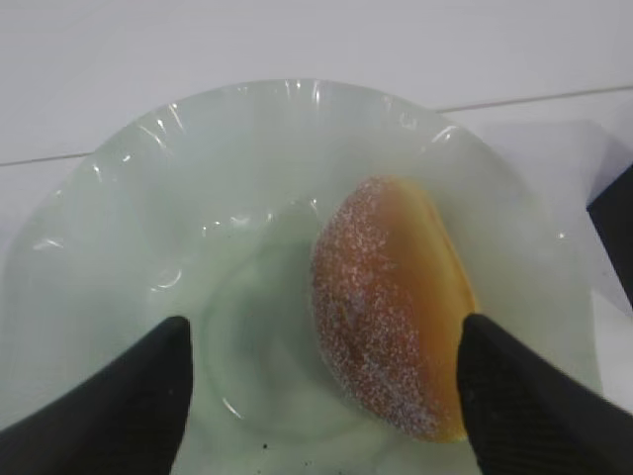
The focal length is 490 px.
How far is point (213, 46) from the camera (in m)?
0.310
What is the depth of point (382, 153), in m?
0.230
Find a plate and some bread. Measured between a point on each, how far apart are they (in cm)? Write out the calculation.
Plate: pixel (120, 257), depth ≈ 20.9 cm
Bread: pixel (391, 302), depth ≈ 17.0 cm
Difference in the image plane ≈ 11.1 cm
Depth difference = 20.9 − 17.0 = 3.9 cm
Straight-line distance = √(difference in the image plane² + depth difference²) = √(11.1² + 3.9²) = 11.8 cm
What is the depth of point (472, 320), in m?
0.113
